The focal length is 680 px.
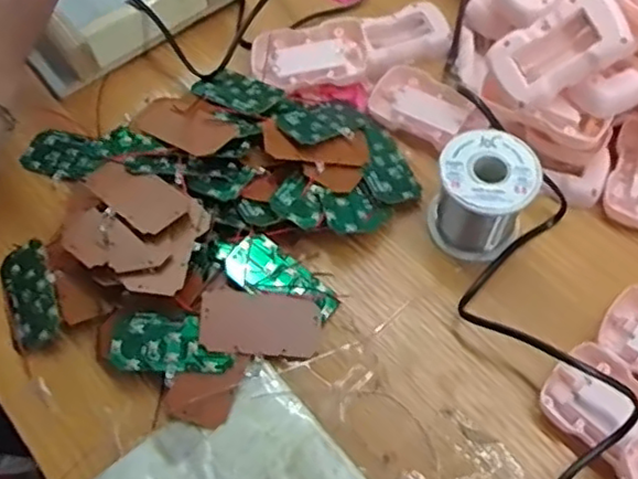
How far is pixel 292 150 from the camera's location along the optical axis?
1.517ft

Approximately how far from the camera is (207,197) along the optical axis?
45.8 cm

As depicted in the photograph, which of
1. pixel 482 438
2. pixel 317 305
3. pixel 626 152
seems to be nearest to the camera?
pixel 482 438

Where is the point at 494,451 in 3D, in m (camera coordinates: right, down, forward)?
(0.102, 0.123, 0.393)

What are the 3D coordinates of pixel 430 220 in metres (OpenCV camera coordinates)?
(0.078, -0.013, 0.472)

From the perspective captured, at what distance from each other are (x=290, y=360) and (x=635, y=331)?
21.3 centimetres

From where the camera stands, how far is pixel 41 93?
0.49 m

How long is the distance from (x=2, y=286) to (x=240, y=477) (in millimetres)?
207

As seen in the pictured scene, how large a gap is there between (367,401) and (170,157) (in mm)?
210

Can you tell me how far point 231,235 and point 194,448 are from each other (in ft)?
0.45

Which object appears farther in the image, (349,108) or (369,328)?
(349,108)

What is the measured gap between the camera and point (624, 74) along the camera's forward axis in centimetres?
44.7

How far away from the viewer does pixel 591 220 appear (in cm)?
46.6

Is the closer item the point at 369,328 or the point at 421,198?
the point at 369,328

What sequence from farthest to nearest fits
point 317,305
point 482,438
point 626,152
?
point 626,152, point 317,305, point 482,438

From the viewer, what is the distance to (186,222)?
435mm

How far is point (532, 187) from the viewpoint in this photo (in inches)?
16.19

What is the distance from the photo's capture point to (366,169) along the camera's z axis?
0.47 m

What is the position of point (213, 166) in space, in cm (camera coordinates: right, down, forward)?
(-7.2, -5.0, 46.7)

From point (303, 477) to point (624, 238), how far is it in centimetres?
26.5

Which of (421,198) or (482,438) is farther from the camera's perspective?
(421,198)

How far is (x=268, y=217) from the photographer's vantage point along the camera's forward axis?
0.46 meters

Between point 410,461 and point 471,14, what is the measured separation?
1.118 feet
